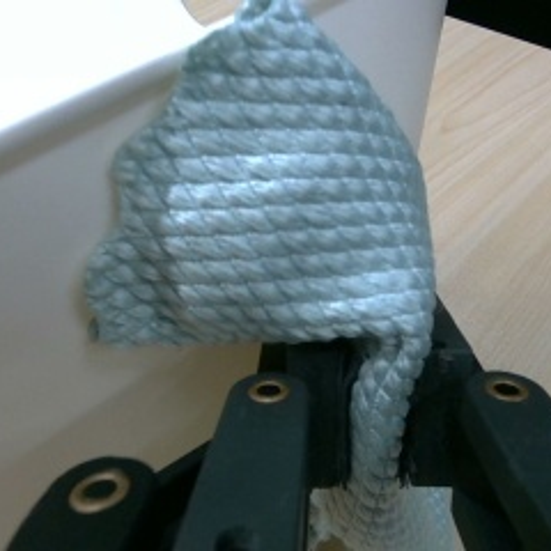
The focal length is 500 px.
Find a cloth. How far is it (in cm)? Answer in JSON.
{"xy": [272, 216], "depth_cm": 7.4}
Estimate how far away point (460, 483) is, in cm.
7.3
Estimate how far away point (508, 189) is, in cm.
25.7
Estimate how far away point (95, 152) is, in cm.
6.6
